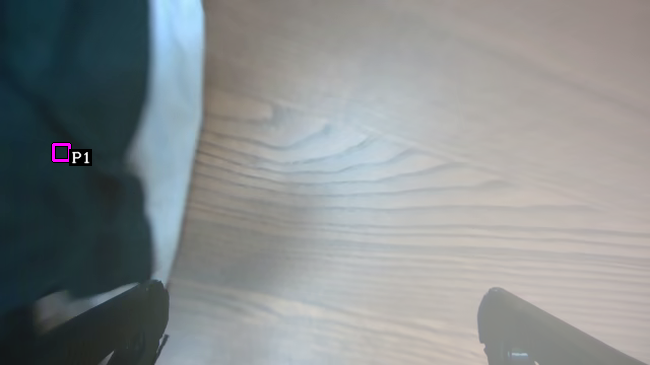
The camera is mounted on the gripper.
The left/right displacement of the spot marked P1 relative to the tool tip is 13 cm left.
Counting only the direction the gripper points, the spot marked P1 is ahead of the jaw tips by 8 cm.
